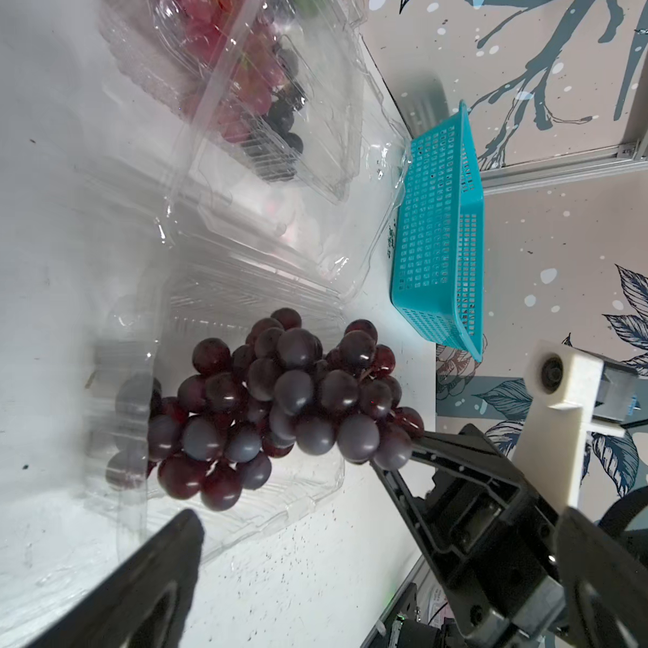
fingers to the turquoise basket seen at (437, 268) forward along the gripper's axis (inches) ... 16.3
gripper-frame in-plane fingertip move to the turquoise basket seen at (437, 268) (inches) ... 3.4 right and 3.3 down
